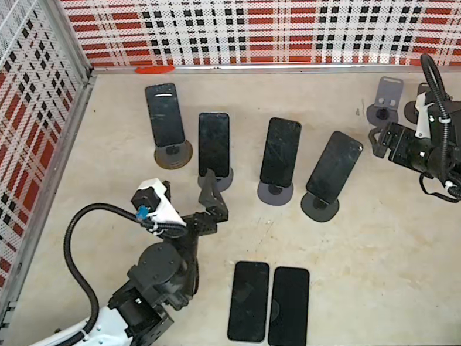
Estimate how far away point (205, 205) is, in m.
0.690
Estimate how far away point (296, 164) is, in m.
0.919
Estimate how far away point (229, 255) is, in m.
0.895
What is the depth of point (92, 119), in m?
1.137
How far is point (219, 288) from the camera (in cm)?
85.0
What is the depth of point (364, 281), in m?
0.857
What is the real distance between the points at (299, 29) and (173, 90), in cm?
42.2
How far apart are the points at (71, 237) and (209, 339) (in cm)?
32.7
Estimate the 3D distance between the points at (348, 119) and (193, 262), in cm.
60.2
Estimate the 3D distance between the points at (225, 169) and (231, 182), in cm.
7.0
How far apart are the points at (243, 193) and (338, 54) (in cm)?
52.2
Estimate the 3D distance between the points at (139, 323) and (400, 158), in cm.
48.3
